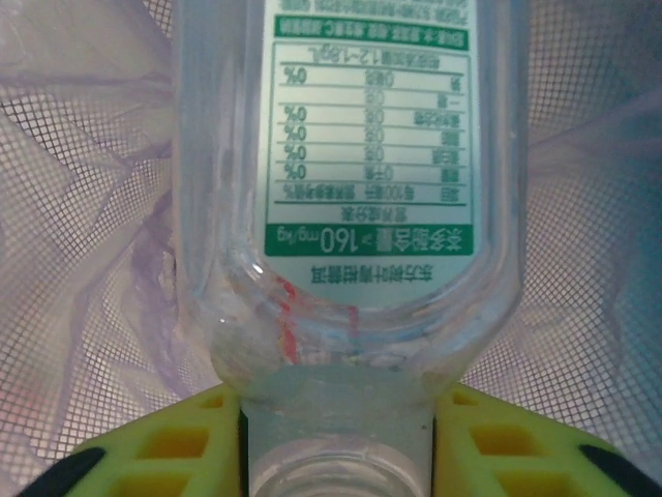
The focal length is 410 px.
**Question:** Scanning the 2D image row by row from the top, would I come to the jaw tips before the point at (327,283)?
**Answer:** No.

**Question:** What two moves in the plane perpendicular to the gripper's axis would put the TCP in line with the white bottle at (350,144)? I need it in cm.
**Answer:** 0.2 cm right, 5.7 cm up.

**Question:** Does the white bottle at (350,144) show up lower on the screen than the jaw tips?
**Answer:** No.

